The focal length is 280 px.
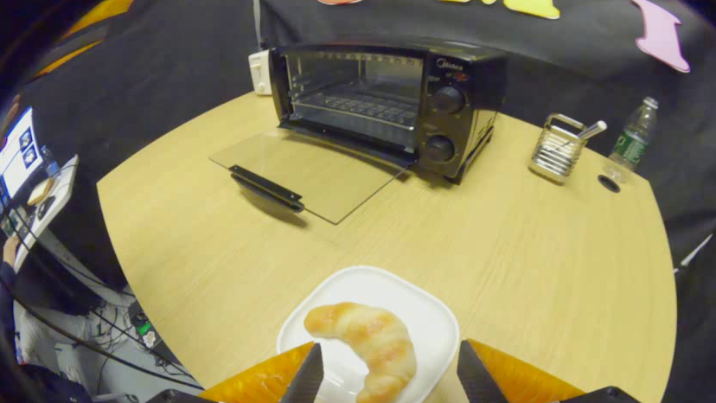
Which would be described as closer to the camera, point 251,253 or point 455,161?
point 251,253

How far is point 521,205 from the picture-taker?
349mm

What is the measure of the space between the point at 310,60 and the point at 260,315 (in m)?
0.466

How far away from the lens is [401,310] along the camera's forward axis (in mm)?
241

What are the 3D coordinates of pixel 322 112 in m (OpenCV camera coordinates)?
(-0.064, -0.179, 0.466)

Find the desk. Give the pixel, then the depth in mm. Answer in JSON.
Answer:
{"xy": [541, 243], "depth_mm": 291}

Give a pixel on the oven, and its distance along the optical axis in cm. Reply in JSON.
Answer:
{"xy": [386, 99], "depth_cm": 51.3}

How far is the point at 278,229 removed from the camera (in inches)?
13.54

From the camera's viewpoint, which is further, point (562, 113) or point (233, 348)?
point (562, 113)

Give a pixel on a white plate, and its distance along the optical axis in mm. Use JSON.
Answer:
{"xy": [429, 321], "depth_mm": 229}

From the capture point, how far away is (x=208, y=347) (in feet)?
0.717

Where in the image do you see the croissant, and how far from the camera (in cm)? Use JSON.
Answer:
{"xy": [368, 351], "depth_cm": 19.2}

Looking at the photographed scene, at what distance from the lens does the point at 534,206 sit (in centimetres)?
34.6

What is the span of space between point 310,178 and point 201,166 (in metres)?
0.250

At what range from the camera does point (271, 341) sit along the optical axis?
226 millimetres

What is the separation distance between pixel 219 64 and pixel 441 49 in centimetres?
86.2

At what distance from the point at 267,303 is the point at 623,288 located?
437 millimetres

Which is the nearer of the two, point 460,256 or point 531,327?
point 531,327

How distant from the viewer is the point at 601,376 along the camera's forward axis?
13.6 cm

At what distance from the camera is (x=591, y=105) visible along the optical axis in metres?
0.503

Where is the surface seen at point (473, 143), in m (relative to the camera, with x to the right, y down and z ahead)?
(0.160, -0.099, 0.363)
